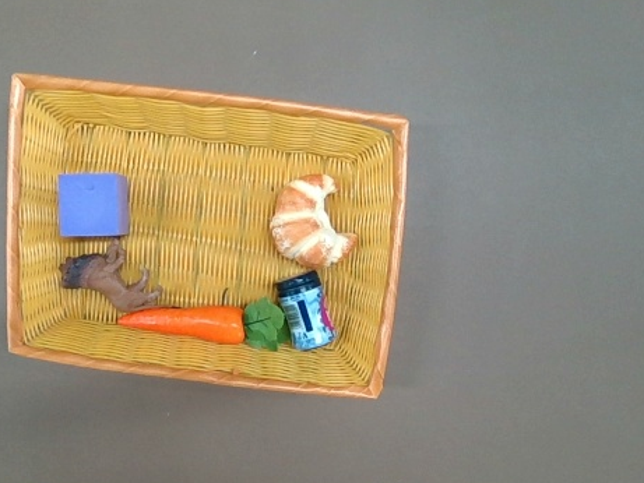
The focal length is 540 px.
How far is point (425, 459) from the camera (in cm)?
63.1
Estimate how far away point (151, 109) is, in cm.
54.4
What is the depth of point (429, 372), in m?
0.619
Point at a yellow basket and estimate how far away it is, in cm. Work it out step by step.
Position in the image: (208, 98)
Edge pixels: (8, 217), (399, 258)
Size in the image = √((399 - 8)² + (258 - 217)²) = 393 px
True size ≈ 39.8 cm
Distance from the camera = focal length × true size / size in the image = 540 × 39.8 / 393 = 54.7 cm
